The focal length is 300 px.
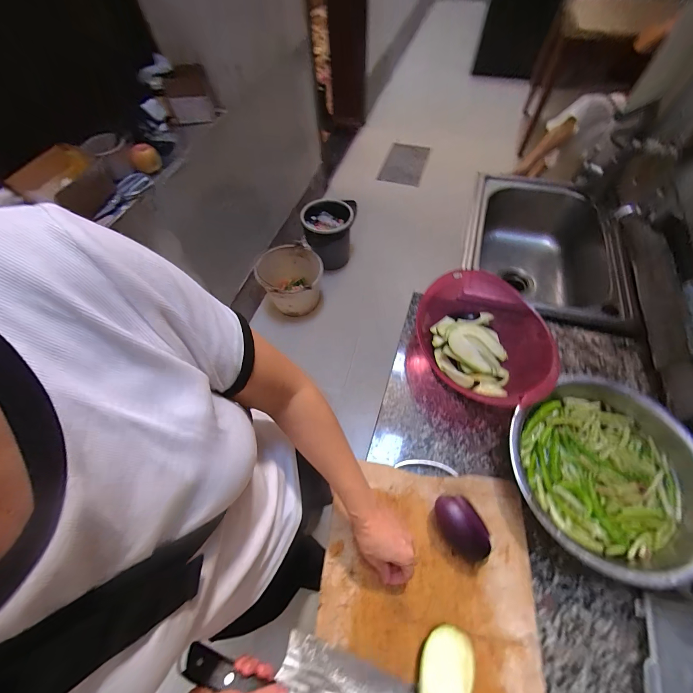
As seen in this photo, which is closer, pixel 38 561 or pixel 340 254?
pixel 38 561

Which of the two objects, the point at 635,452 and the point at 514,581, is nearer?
the point at 514,581

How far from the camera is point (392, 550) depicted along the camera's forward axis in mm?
389

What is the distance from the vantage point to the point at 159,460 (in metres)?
0.190

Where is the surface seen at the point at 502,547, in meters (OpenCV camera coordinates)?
(0.230, 0.296, 0.449)

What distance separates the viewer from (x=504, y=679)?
0.387m

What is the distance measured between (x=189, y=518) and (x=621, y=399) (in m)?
0.643

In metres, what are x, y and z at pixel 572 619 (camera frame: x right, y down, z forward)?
(0.315, 0.382, 0.426)

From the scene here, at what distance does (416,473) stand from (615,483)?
0.293 metres

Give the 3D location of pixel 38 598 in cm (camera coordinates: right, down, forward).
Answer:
(-14.2, 11.6, 14.1)

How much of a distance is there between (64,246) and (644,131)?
3.692ft

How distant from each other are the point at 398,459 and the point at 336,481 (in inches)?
7.36

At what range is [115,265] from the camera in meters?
0.177

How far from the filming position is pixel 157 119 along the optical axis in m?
0.987

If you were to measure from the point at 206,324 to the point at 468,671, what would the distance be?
506 millimetres

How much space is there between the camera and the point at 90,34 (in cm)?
87.9

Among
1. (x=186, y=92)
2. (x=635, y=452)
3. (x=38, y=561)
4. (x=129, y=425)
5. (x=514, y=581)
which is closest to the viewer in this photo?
(x=38, y=561)

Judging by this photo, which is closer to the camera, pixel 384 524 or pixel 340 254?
pixel 384 524

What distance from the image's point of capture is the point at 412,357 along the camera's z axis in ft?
2.095

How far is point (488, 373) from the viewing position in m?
0.563

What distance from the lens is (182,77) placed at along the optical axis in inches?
36.93

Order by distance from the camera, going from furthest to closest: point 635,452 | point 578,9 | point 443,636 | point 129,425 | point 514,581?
point 578,9
point 635,452
point 514,581
point 443,636
point 129,425

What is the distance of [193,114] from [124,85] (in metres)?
0.210
